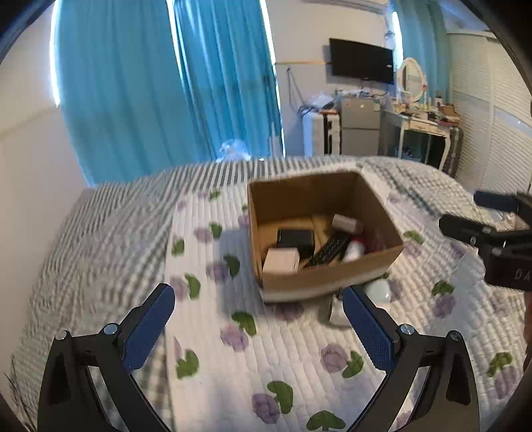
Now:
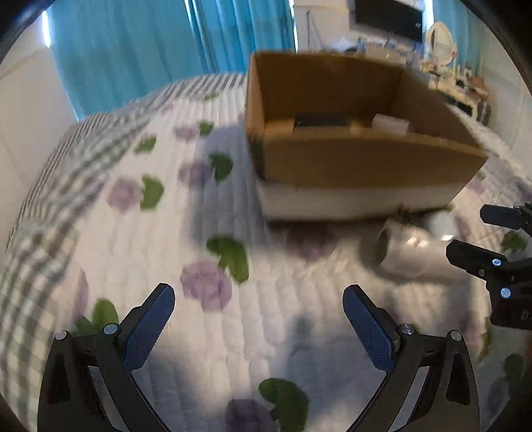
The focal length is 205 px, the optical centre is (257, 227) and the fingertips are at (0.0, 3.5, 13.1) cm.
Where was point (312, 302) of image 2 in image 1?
[292, 344]
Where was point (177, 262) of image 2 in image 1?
[217, 327]
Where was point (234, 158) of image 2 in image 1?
[240, 259]
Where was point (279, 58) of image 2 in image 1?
[267, 185]
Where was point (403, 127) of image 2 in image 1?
[353, 224]
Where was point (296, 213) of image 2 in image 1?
[280, 299]
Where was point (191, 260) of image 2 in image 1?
[224, 325]
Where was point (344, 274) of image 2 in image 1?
[309, 327]
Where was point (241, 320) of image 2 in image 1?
[255, 355]
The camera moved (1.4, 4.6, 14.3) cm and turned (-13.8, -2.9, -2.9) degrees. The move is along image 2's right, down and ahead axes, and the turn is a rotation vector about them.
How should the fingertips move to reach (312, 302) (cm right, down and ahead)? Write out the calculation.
In image 1: (292, 344)
Lens distortion: too large to triangulate
Depth ~ 14.8 cm
Right of the camera ~ 4.2 cm
Down from the camera ~ 5.9 cm
From the fingertips = (right, down, depth) - fingertips = (4.2, 5.9, 14.8) - (0.0, 3.5, 13.1) = (4.2, 2.4, 1.7) cm
Is that point where the fingertips would close? no
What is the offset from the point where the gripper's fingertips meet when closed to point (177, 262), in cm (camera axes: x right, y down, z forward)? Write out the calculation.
In image 1: (217, 327)
Lens distortion: large, but it mostly cancels out here
Without the rotation = (217, 327) rotated by (13.8, 2.9, 2.9) degrees = (227, 269)
Disparity in x = 227 - 177 = 50 px
Pixels from centre = 227 - 257 = -30 px
Depth = (focal length * move right - pixels from centre * move ahead) / disparity = (205 * 1.4 - (-30) * 14.3) / 50 = (287 - (-429)) / 50 = 716 / 50 = 14.3 cm
Right of the camera ~ -6.0 cm
Down from the camera ~ 2.6 cm
From the fingertips = (right, down, depth) - fingertips = (-6.0, 2.6, 14.3) - (0.0, 3.5, 13.1) = (-6.0, -0.9, 1.2) cm
Is that point where the fingertips would close? no
